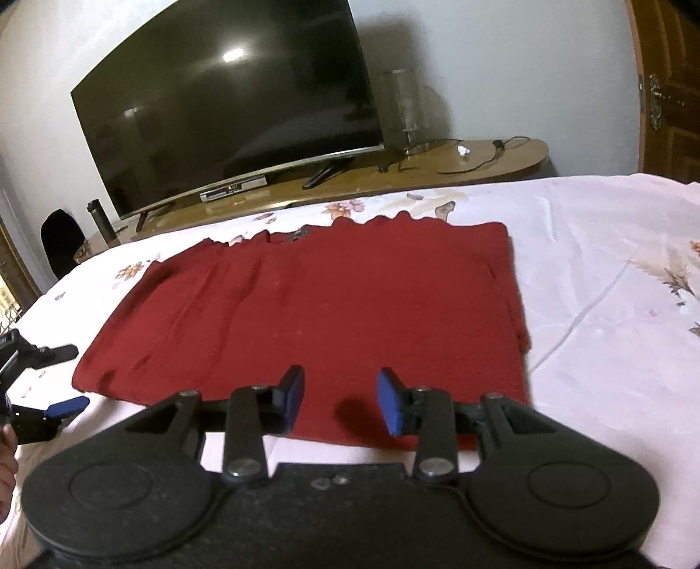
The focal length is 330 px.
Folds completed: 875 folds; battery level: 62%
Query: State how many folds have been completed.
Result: 875 folds have been completed.
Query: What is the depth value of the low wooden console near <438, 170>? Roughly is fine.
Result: 77 centimetres
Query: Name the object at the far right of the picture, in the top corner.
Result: A brown wooden door
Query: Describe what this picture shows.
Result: A red piece of fabric lies on a white floral sheet in front of a gripper, with a large television on a stand behind it.
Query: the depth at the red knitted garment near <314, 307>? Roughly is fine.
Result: 27 centimetres
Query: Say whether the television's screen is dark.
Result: Yes, the television's screen is dark.
